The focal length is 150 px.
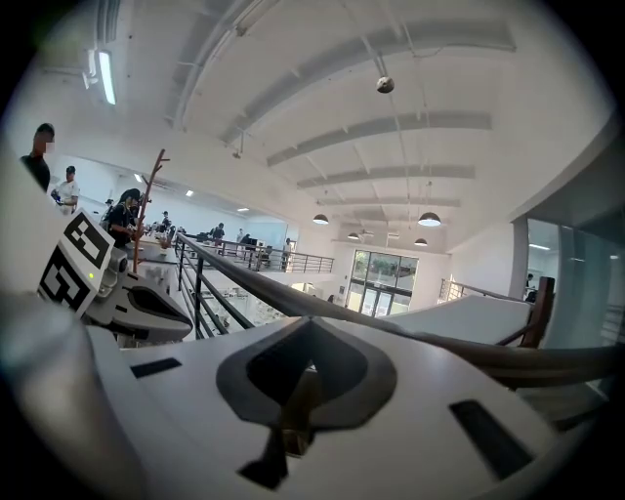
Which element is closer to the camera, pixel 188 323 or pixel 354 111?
pixel 188 323

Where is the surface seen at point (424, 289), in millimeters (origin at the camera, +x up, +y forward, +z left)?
(-1611, 4722, -4272)

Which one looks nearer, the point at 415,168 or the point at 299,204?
the point at 415,168

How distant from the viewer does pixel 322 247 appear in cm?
656.1

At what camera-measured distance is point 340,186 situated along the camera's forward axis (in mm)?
4849

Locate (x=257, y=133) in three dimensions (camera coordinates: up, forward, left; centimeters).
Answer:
(282.4, 301.3, 134.8)

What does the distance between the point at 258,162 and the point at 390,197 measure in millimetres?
4615

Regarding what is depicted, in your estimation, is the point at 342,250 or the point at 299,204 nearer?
the point at 299,204

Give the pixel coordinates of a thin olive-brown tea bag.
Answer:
(291, 419)

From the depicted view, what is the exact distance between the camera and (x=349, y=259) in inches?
245.57

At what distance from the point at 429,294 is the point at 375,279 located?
218.8 centimetres

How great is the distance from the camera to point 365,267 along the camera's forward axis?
5935 mm

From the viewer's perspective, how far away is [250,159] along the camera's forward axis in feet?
13.28

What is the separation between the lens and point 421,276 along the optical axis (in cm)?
485.9

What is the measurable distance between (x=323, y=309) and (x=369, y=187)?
4.99m

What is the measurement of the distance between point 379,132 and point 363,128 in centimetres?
35.0

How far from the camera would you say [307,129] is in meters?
2.82

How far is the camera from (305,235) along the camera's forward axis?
595.5 cm
